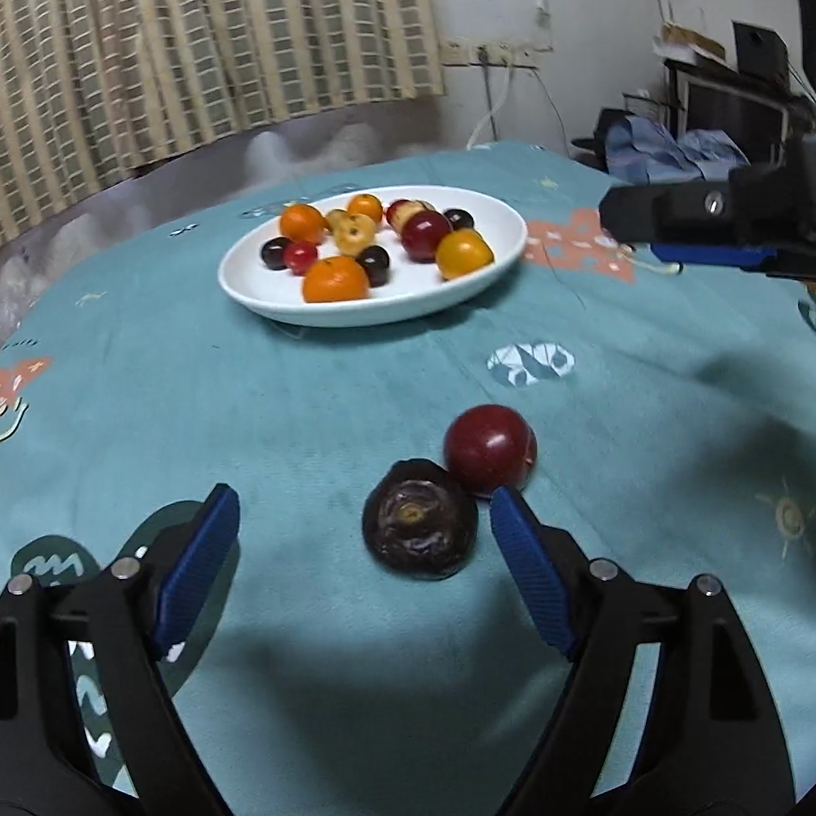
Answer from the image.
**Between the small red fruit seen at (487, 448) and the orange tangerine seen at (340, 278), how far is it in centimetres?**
I get 15.3 cm.

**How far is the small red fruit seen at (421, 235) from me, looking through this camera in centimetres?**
29.6 cm.

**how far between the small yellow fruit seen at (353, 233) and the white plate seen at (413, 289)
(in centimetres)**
Estimated: 8.4 cm.

